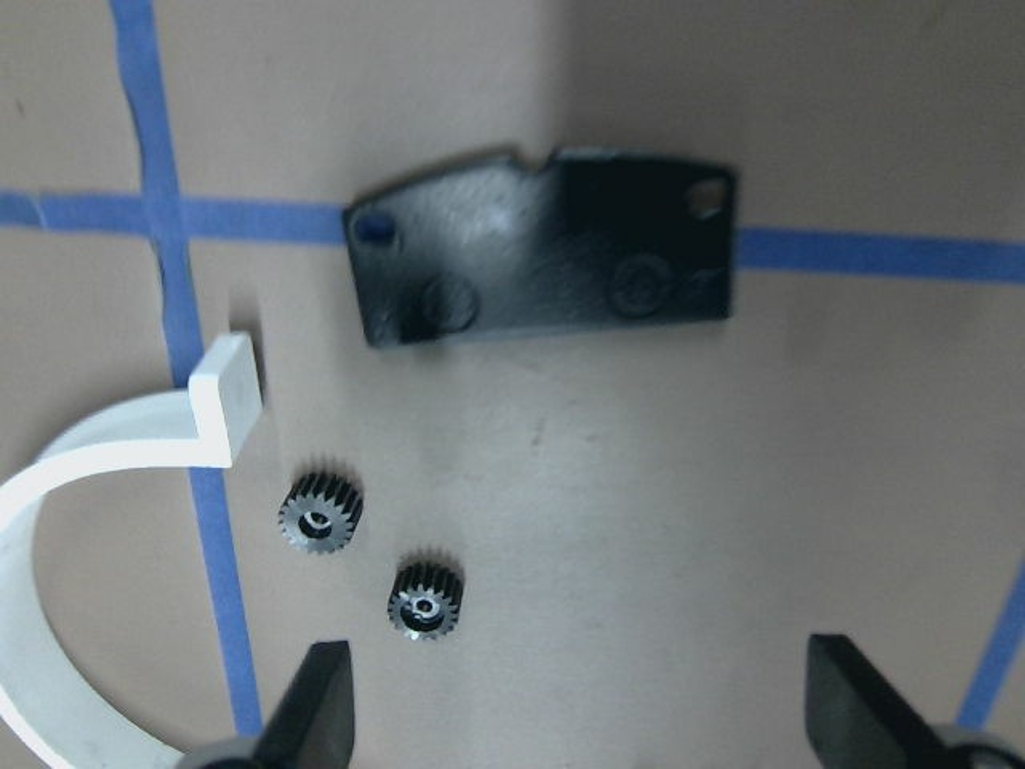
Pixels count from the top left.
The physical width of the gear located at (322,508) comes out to 2 centimetres.
